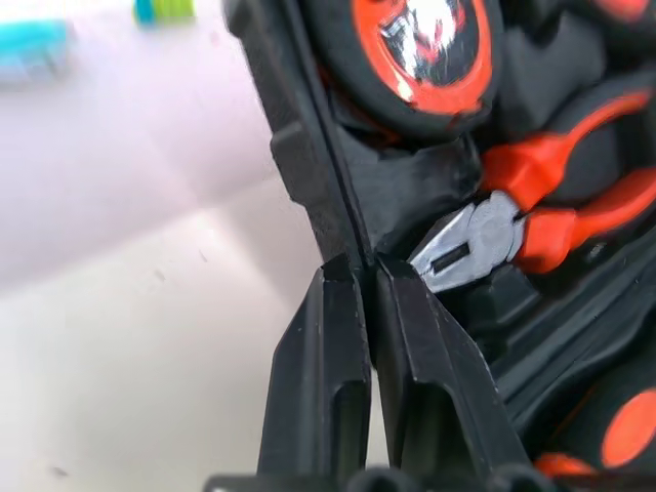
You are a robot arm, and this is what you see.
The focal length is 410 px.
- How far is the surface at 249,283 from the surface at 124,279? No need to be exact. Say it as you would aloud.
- two inches
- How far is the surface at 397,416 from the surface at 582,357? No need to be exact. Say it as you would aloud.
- four inches
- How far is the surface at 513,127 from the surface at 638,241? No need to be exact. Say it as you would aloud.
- three inches
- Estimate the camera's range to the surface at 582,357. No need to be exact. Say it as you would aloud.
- five inches
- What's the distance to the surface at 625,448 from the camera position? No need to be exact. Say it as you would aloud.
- four inches
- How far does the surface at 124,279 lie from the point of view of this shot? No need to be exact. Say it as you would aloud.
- six inches
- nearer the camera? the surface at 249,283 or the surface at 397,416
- the surface at 397,416
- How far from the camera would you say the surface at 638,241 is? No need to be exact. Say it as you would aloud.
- six inches
